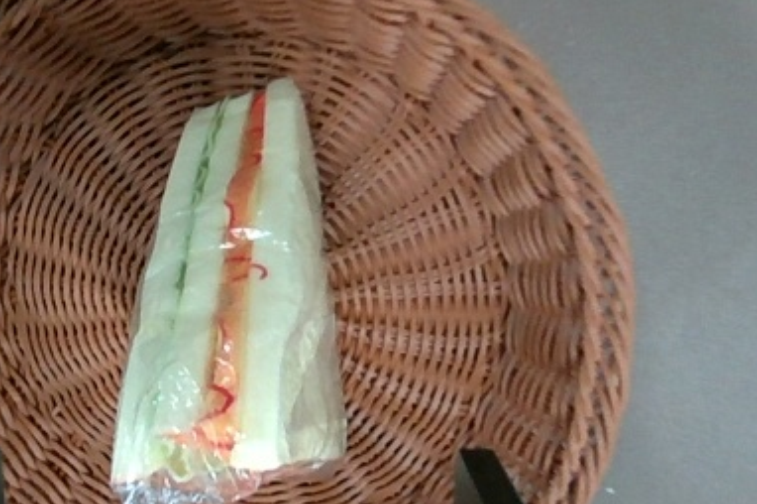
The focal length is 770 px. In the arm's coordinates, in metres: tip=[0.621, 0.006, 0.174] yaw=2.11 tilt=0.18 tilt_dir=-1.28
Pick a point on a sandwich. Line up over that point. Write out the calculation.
Sandwich: pixel (232, 314)
Spot straight below the gripper: (285, 369)
Gap right in the picture: about -0.017 m
Gap up in the picture: about 0.015 m
Picture right, in the arm's axes = (cos(yaw), sin(yaw)) = (cos(2.11), sin(2.11)) = (-0.513, 0.858)
Picture up, in the arm's axes = (-sin(yaw), cos(yaw)) = (-0.858, -0.513)
Move = gap right * picture right + gap up * picture up = -0.017 * (-0.513, 0.858) + 0.015 * (-0.858, -0.513) = (-0.004, -0.022) m
Target = tip + move = (0.621, 0.006) + (-0.004, -0.022) = (0.617, -0.016) m
Length of the move = sqrt((-0.004)^2 + (-0.022)^2) = 0.022 m
Lined up before moving (within 0.02 m)? 0.022 >= 0.02, so no
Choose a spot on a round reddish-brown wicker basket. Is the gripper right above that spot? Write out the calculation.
Round reddish-brown wicker basket: pixel (484, 163)
Spot straight below the gripper: (285, 369)
Gap right in the picture: about 0.061 m
Gap up in the picture: about 0.055 m
Picture right, in the arm's axes = (cos(yaw), sin(yaw)) = (cos(2.11), sin(2.11)) = (-0.513, 0.858)
Picture up, in the arm's axes = (-sin(yaw), cos(yaw)) = (-0.858, -0.513)
Move = gap right * picture right + gap up * picture up = 0.061 * (-0.513, 0.858) + 0.055 * (-0.858, -0.513) = (-0.078, 0.024) m
Target = tip + move = (0.621, 0.006) + (-0.078, 0.024) = (0.543, 0.030) m
Length of the move = sqrt((-0.078)^2 + 0.024^2) = 0.082 m
Lined up (within 0.02 m)? 0.082 >= 0.02, so no
